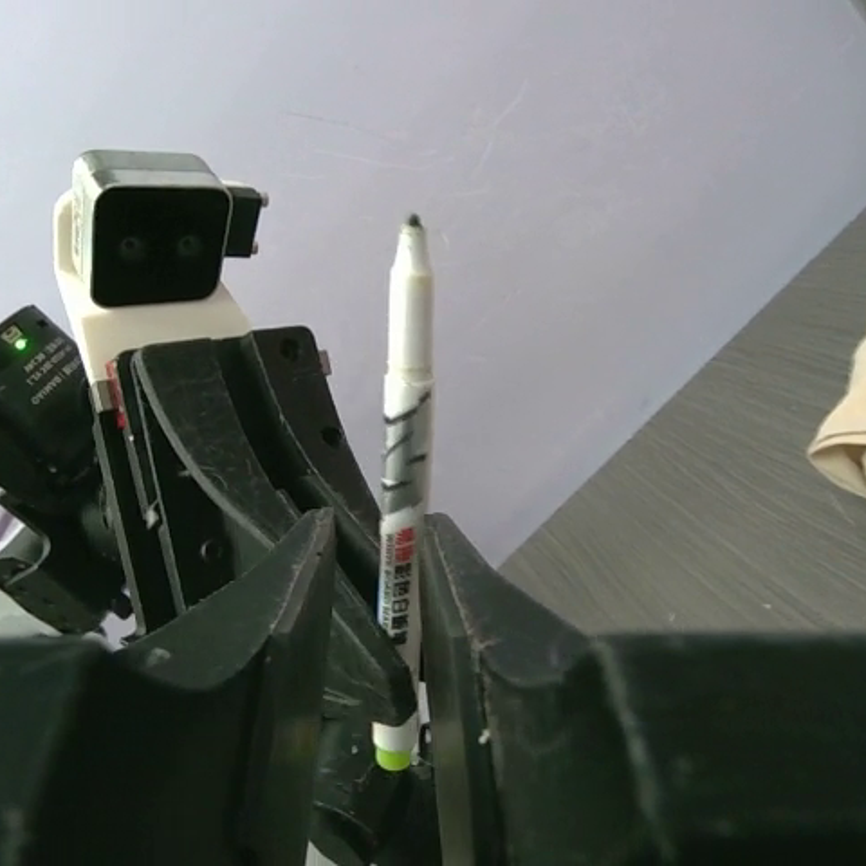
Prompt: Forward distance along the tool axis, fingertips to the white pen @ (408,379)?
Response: 1.7 cm.

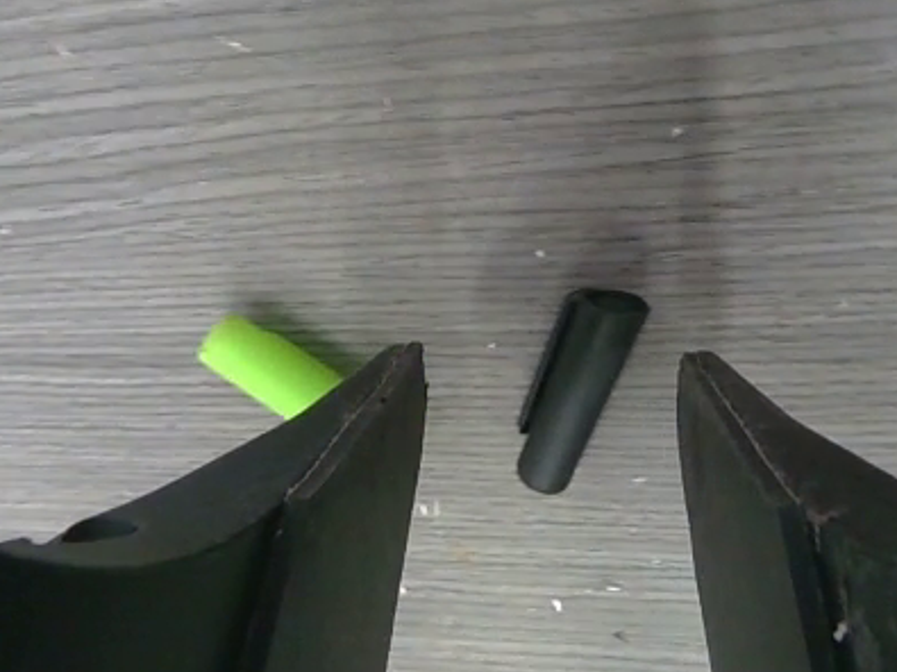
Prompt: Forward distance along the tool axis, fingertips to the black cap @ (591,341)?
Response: 0.6 cm.

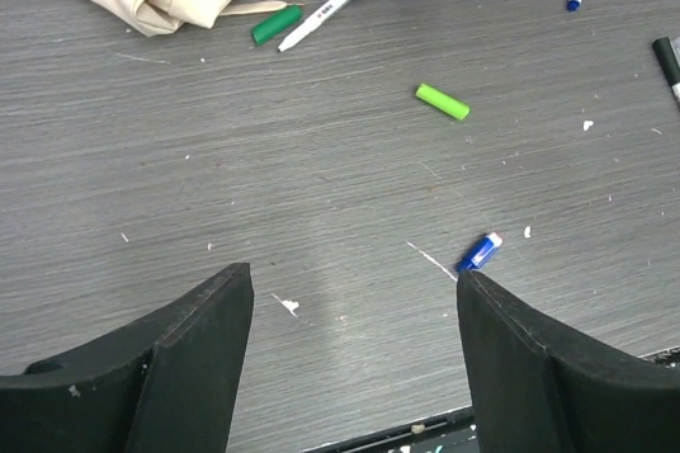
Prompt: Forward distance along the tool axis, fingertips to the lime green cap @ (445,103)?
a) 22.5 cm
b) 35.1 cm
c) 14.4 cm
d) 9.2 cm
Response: a

